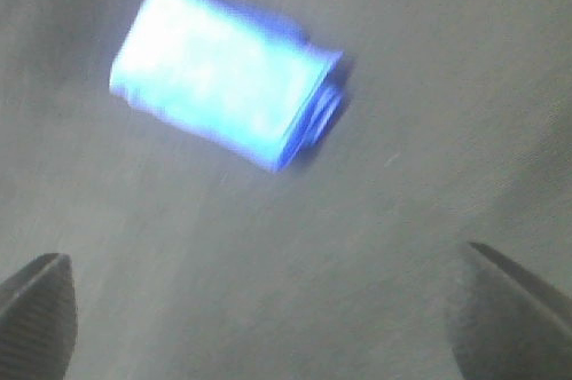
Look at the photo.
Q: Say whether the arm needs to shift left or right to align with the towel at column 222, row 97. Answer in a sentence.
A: Relative to the gripper, the towel is on the left.
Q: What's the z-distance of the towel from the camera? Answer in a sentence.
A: From where the picture was taken, the towel is about 0.483m away.
